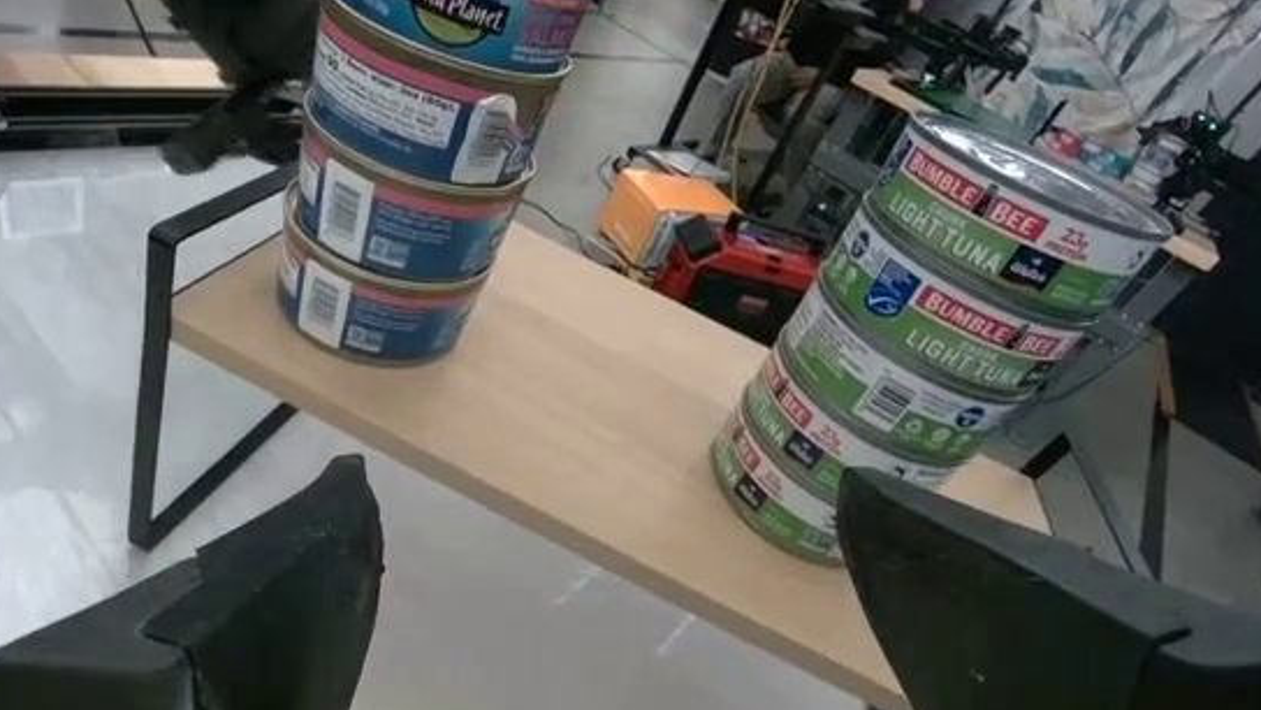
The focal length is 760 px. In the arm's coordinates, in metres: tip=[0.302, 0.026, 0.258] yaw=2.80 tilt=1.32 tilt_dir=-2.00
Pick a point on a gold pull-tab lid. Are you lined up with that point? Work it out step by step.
Gold pull-tab lid: at (409, 154)
Going straight down, the gripper lands: below the picture
Error right in the picture ≈ -0.050 m
Error up in the picture ≈ 0.157 m
Picture right, in the arm's axes = (cos(yaw), sin(yaw)) = (cos(2.80), sin(2.80)) = (-0.942, 0.335)
Picture up, in the arm's axes = (-sin(yaw), cos(yaw)) = (-0.335, -0.942)
Move = error right × picture right + error up × picture up = -0.050 × (-0.942, 0.335) + 0.157 × (-0.335, -0.942) = (-0.005, -0.165) m
New position = tip + move = (0.302, 0.026) + (-0.005, -0.165) = (0.297, -0.139) m
Distance to move = √((-0.005)² + (-0.165)²) = 0.165 m
Lined up (within 0.02 m)? 0.165 ≥ 0.02, so no
